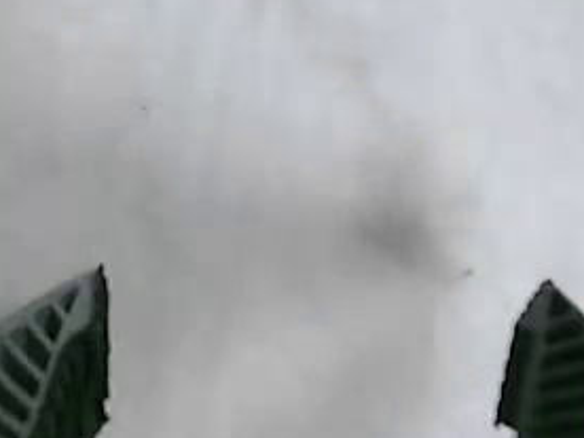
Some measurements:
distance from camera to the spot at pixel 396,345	14.3cm.
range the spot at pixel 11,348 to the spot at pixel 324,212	5.3cm.
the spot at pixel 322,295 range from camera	14.4cm.
